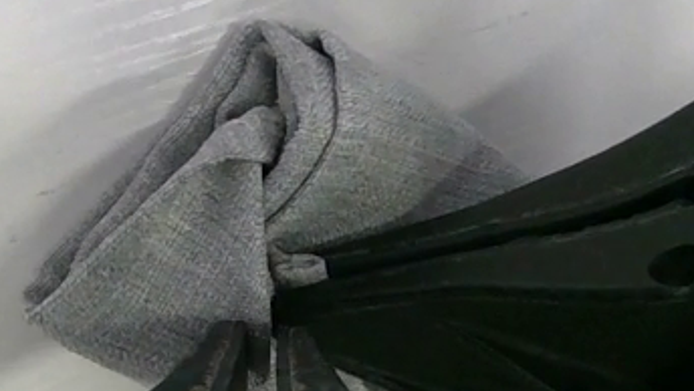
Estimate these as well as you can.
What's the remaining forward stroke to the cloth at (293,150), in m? Approximately 0.024 meters.
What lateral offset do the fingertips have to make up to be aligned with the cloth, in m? Around 0.006 meters to the right.
